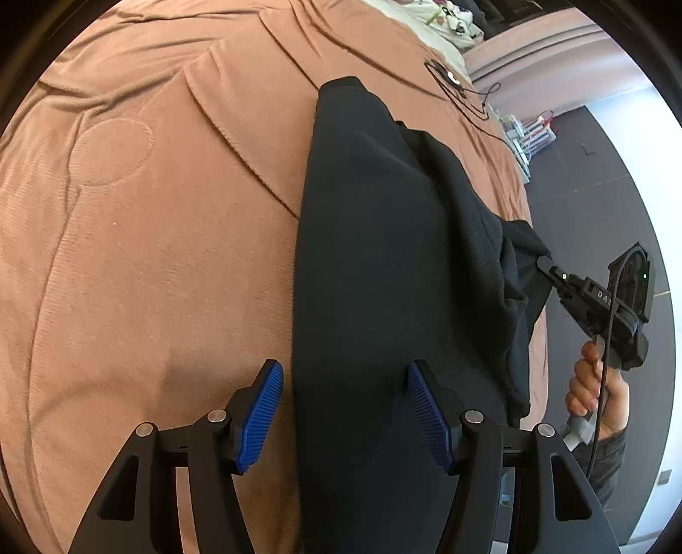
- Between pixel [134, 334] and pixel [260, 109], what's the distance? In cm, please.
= 15.5
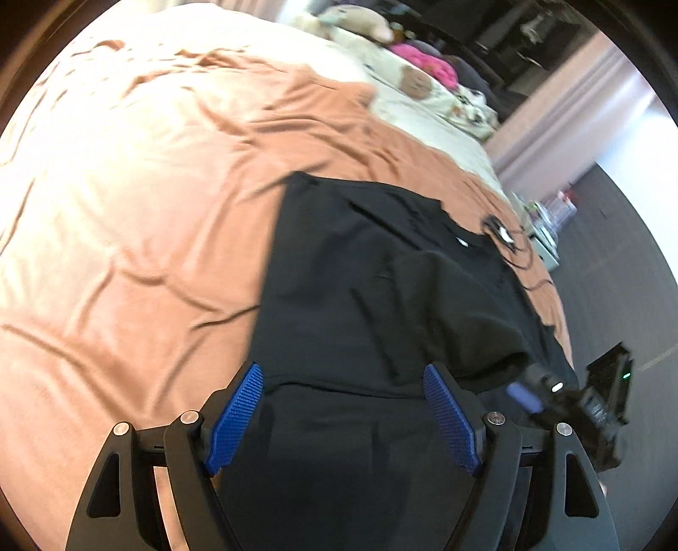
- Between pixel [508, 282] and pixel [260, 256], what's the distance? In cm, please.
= 46.8
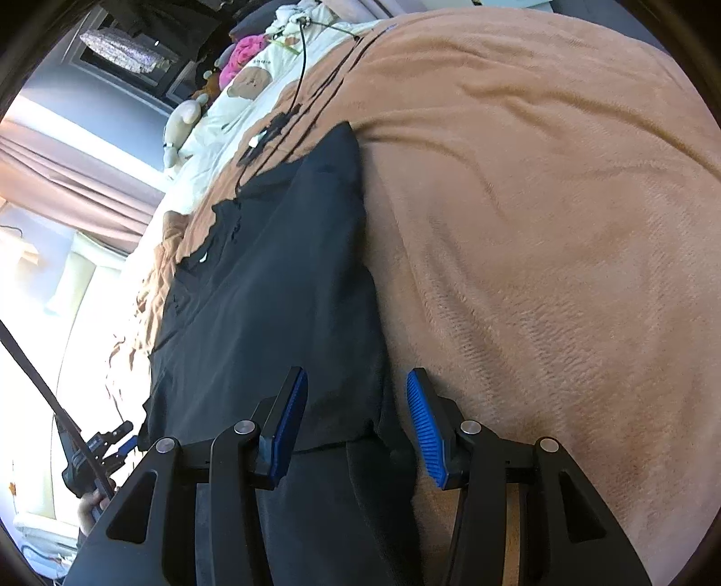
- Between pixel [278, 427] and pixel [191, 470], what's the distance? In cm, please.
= 3.2
